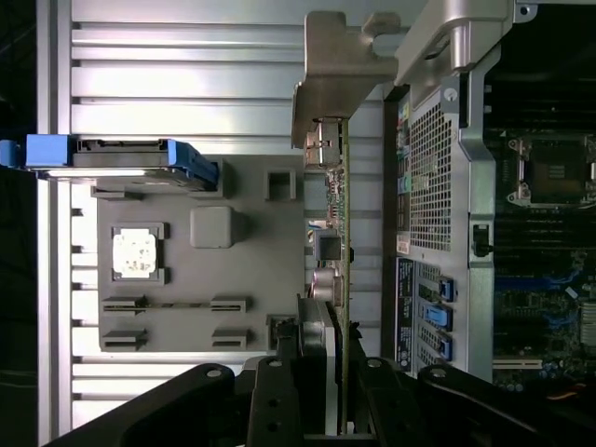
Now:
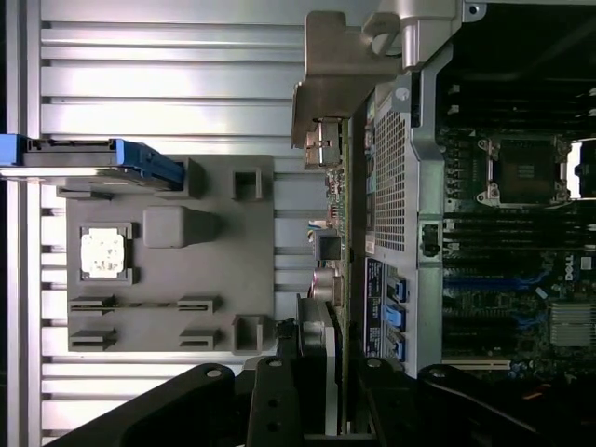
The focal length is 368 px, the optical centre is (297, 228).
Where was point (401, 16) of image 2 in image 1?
[451, 17]
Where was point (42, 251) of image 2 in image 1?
[72, 252]
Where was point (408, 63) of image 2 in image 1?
[457, 64]
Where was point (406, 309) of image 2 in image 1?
[453, 309]
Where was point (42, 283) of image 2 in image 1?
[72, 283]
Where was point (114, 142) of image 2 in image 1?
[164, 142]
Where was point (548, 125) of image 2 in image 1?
[579, 125]
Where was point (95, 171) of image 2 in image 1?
[143, 172]
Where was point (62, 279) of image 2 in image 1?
[93, 280]
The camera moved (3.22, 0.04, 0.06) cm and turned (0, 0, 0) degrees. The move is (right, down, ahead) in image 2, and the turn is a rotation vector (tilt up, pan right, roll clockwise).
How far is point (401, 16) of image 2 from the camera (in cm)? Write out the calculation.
Match in image 1: (451, 17)
Lens distortion: small
Corrected for the turn = (451, 17) rotated by (0, 0, 0) degrees = (451, 17)
Parallax in x = 451 - 401 = 50 px
Pixels from centre = 451 - 297 = 154 px
Depth = (focal length × move right - pixels from centre × move ahead) / parallax = (368 × 3.22 - 154 × 0.06) / 50 = (1184.96 - 9.24) / 50 = 1175.72 / 50 = 23.5 cm
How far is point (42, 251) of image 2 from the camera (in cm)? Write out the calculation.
Match in image 1: (72, 252)
Lens distortion: small
Corrected for the turn = (72, 252) rotated by (0, 0, 0) degrees = (72, 252)
Parallax in x = 72 - 42 = 30 px
Pixels from centre = 72 - 297 = -225 px
Depth = (focal length × move right - pixels from centre × move ahead) / parallax = (368 × 3.22 - (-225) × 0.06) / 30 = (1184.96 - (-13.5)) / 30 = 1198.46 / 30 = 39.9 cm
